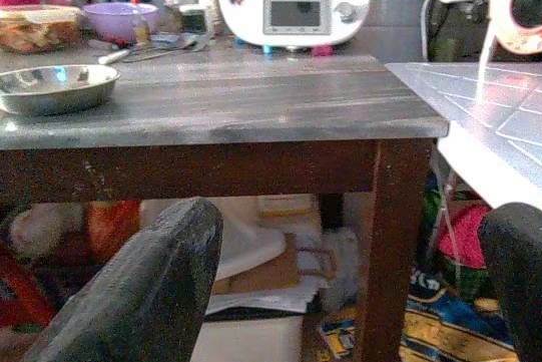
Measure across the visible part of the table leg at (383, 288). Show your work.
Physical span: about 6.4 cm
Edges: (362, 285), (407, 293)
Span in pixels = sqrt((407 - 362)^2 + (293 - 285)^2) = 46 px
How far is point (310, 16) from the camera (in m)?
0.73
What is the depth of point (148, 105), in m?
0.46
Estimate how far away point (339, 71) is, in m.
0.62
